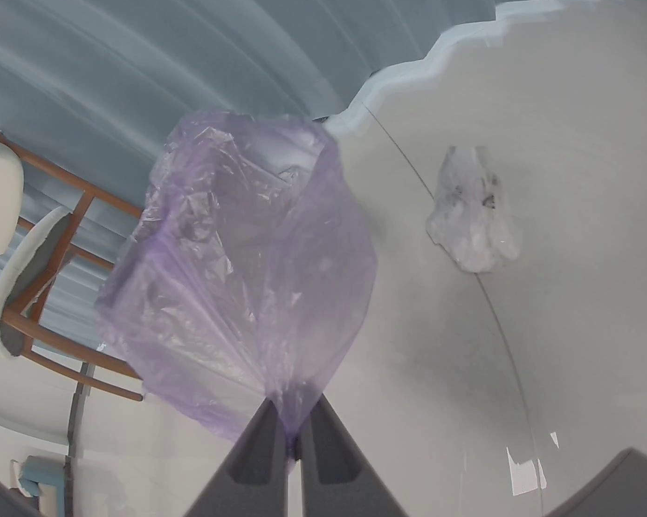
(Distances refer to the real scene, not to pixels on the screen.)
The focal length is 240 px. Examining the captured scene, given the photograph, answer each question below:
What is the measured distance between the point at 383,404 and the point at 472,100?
46.2cm

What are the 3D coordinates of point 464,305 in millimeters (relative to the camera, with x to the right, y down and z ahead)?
(146, 46, 229)

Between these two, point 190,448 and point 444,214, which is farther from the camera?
point 190,448

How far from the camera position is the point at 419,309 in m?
0.257

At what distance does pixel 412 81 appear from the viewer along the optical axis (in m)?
0.446

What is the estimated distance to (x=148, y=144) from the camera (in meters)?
0.458

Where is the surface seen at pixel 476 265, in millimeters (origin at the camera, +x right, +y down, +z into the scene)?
(149, 6, 215)

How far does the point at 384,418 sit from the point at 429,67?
63.7 cm

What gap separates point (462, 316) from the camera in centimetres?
22.6

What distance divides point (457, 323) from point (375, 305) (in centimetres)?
9.9

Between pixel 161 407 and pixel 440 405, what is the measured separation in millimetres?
701

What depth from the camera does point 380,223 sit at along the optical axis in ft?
1.121

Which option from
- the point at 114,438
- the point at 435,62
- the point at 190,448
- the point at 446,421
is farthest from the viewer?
the point at 114,438

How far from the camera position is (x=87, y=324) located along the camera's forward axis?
48.06 inches

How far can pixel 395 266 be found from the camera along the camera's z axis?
298 millimetres

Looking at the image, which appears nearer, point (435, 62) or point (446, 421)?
point (446, 421)

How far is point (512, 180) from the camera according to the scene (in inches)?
9.65

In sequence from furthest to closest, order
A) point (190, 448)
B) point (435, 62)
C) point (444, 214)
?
point (435, 62), point (190, 448), point (444, 214)

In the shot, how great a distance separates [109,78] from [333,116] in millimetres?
545

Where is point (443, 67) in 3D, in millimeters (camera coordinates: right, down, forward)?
(260, -396, 404)

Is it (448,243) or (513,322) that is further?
(448,243)

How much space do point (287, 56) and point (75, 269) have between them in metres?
1.230

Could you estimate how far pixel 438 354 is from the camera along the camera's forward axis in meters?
0.224
